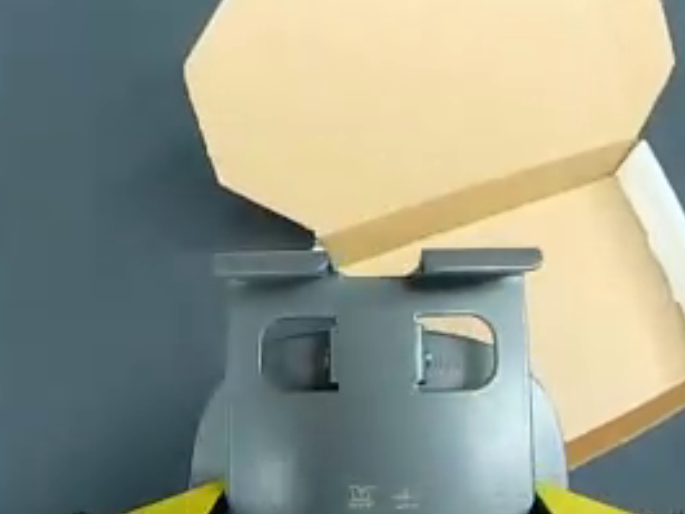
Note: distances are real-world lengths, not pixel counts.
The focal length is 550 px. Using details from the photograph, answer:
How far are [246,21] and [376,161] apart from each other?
89 millimetres

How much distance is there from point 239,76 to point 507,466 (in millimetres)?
205

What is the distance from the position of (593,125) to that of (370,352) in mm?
232

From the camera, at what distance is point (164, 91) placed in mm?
346

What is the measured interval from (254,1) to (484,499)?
223 mm

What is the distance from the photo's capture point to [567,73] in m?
0.25

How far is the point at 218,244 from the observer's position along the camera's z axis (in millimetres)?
310

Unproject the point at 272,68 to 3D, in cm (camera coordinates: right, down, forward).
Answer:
(-3.2, -8.5, 23.6)

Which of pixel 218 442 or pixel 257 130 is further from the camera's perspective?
pixel 257 130

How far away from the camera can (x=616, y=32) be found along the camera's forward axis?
0.25m

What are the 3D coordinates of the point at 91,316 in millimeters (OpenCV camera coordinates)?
(-151, 34, 302)

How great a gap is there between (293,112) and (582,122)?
0.491 ft

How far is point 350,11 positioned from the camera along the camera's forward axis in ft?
0.77

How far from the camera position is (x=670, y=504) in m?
0.25

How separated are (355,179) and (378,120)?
0.03 m

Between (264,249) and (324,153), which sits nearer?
(324,153)

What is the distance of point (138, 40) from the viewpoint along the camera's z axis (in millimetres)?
363

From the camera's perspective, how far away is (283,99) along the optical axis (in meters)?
0.24

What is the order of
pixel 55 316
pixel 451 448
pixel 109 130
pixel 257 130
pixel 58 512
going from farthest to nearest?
pixel 109 130 > pixel 55 316 > pixel 58 512 > pixel 257 130 > pixel 451 448

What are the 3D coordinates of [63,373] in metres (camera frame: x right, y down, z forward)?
(-0.169, 0.067, 0.292)

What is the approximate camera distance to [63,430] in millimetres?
282

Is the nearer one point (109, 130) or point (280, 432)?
point (280, 432)

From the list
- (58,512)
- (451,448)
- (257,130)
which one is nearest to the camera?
(451,448)
